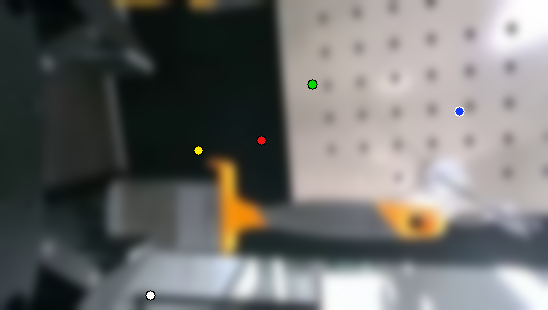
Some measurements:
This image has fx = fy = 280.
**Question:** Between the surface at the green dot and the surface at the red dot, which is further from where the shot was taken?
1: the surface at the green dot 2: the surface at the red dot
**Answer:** 2: the surface at the red dot

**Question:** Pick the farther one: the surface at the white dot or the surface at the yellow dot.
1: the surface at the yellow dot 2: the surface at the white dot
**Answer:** 2: the surface at the white dot

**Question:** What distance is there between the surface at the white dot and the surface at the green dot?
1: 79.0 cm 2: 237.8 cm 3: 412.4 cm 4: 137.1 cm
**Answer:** 4: 137.1 cm

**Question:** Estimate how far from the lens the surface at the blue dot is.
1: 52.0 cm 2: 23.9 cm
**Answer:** 2: 23.9 cm

